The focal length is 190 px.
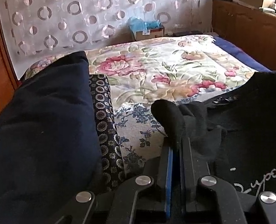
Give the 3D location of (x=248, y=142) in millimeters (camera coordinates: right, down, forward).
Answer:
(158, 48, 247)

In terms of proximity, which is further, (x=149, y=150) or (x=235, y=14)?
(x=235, y=14)

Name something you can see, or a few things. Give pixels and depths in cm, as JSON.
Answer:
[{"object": "dark blue pillow", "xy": [47, 123], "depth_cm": 21.7}, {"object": "floral bedspread", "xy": [168, 65], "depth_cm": 97.9}]

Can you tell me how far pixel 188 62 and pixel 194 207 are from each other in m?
1.000

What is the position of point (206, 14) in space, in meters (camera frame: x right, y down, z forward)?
(0.723, -1.080, 1.843)

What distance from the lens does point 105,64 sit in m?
1.035

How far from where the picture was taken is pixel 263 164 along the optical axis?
8.41 inches

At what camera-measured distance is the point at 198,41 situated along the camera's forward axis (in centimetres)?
123.4

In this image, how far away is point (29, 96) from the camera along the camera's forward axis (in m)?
0.254

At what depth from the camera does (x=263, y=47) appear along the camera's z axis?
4.403 ft

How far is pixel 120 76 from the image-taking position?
3.023 feet

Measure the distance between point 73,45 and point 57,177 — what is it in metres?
1.827

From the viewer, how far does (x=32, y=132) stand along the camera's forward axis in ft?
0.698

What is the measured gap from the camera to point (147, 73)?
0.917 meters

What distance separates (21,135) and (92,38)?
5.748 feet

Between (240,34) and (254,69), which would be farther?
(240,34)

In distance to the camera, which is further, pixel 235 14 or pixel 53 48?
pixel 53 48

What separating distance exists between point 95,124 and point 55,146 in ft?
0.225
